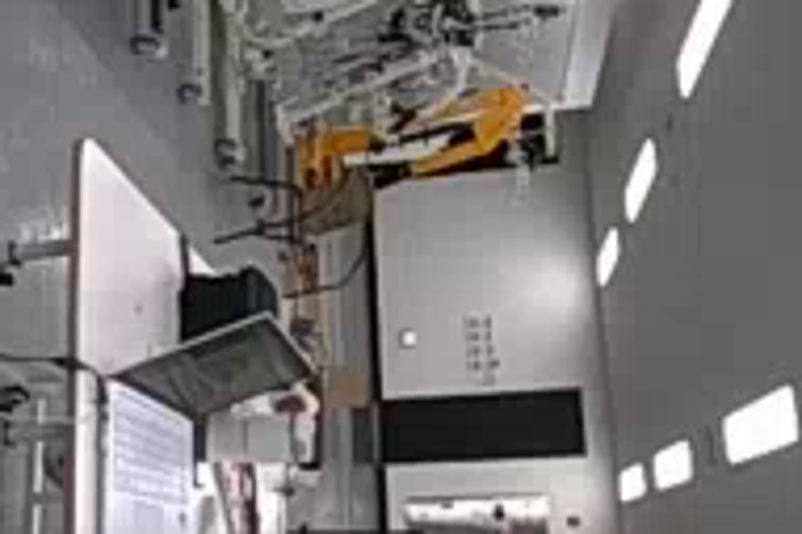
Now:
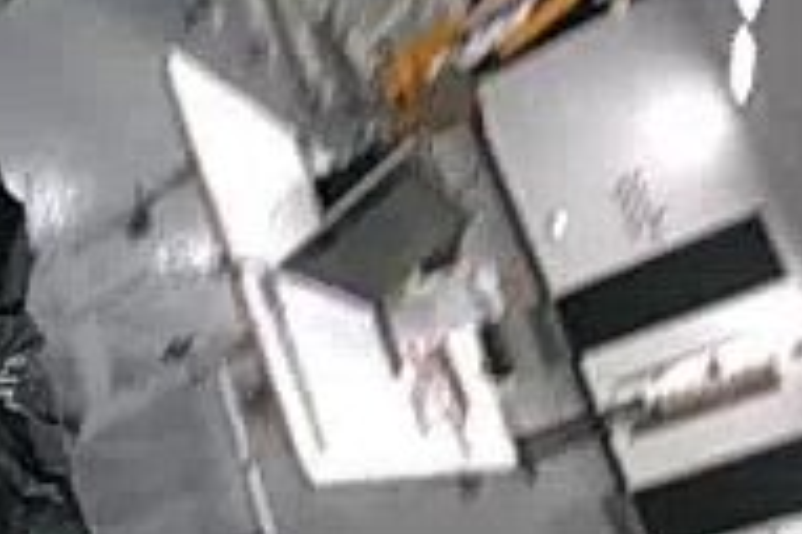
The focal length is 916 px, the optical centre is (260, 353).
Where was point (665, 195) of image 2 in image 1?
[507, 348]
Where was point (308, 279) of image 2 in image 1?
[140, 392]
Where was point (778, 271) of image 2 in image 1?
[579, 450]
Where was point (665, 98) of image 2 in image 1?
[537, 264]
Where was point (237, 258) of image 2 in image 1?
[78, 360]
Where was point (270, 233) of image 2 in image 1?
[127, 328]
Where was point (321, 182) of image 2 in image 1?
[190, 283]
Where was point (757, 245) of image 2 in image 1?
[571, 420]
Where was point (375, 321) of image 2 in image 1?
[192, 436]
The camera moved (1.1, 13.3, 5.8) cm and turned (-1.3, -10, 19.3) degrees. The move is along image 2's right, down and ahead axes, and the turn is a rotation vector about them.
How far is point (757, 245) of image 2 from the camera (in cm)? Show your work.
Same point in image 1: (571, 420)
Lens distortion: small
Corrected for the turn = (571, 420) rotated by (1.3, 10, -19.3) degrees = (761, 261)
Disparity in y = 261 − 245 = 16 px
Pixels from centre = 261 − 353 = -92 px
Depth = (focal length × move down − pixels from centre × move ahead) ÷ disparity = (916 × 13.3 − (-92) × 5.8) ÷ 16 = (12182.8 − (-533.6)) ÷ 16 = 12716.4 ÷ 16 = 794.8 cm
